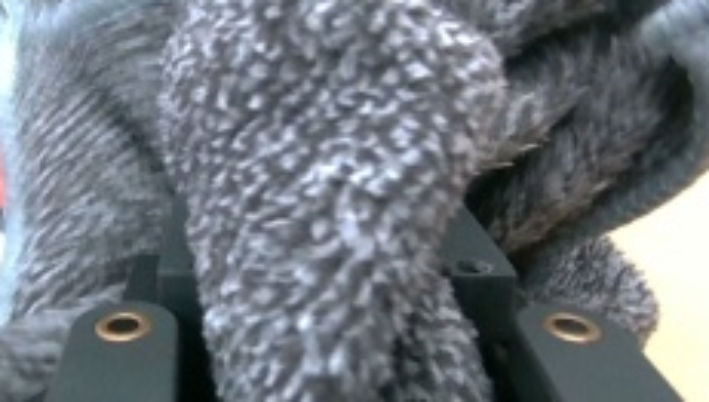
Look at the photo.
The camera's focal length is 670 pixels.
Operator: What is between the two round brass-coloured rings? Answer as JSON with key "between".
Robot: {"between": "fuzzy grey material"}
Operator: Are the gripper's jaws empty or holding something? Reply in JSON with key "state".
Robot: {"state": "holding something"}
Operator: From the camera, how far is the point at (342, 121)?
Robot: Approximately 6.7 cm.
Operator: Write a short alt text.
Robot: Close-up of a fuzzy grey plush item at a dark gripper
